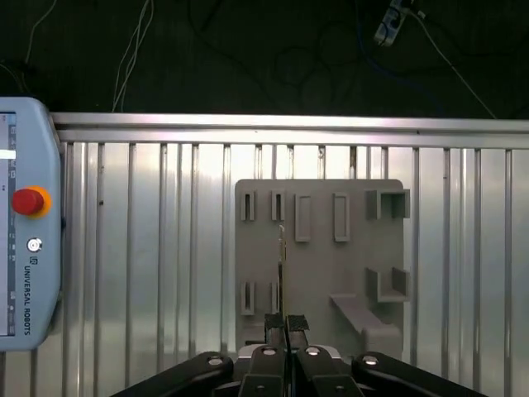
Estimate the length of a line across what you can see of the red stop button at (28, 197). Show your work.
True size ≈ 2.8 cm
Edges: (28, 188), (28, 214)
Size in the image = 214 - 188 = 26 px
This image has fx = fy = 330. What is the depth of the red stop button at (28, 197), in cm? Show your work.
Distance = focal length × true size / size in the image = 330 × 2.8 / 26 = 35.5 cm
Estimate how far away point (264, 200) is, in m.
0.404
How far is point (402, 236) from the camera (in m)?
0.403
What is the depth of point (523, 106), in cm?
125.5
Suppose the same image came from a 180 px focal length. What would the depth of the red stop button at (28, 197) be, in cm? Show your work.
Distance = focal length × true size / size in the image = 180 × 2.8 / 26 = 19.4 cm
